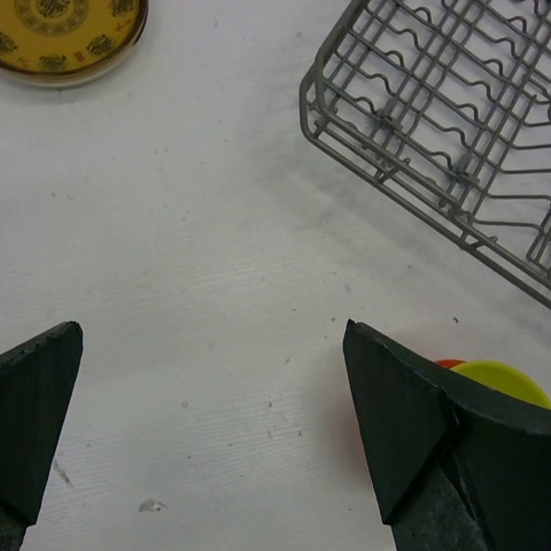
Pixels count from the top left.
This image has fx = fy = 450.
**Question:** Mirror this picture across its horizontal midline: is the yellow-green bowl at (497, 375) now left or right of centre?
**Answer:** right

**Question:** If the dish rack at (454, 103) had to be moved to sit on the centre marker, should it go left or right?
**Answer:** left

